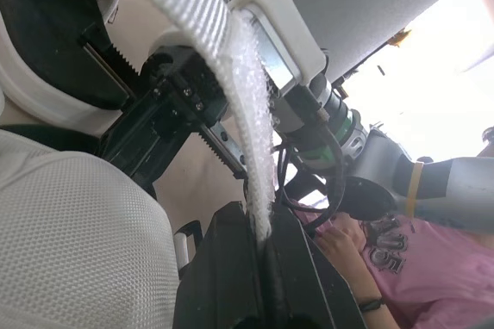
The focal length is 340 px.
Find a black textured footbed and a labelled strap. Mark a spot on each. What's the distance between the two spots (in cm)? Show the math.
Black textured footbed: pixel (46, 23), depth ≈ 20.3 cm
Labelled strap: pixel (418, 167), depth ≈ 30.3 cm
Offset in the image plane ≈ 29.5 cm
Depth offset = 30.3 − 20.3 = 10.0 cm
Straight-line distance = √(offset in the image plane² + depth offset²) = √(29.5² + 10.0²) = 31.1 cm
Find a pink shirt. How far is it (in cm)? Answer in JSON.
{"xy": [434, 273], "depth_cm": 81.3}
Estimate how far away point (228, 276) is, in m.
0.061
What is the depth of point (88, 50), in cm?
21.2
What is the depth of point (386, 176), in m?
0.300
